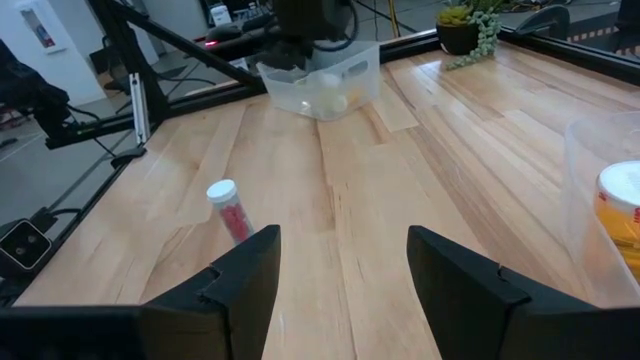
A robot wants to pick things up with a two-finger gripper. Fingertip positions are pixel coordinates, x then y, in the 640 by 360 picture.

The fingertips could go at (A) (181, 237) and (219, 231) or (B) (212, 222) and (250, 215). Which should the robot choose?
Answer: B

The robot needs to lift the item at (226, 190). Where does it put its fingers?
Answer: [[209, 225], [255, 202]]

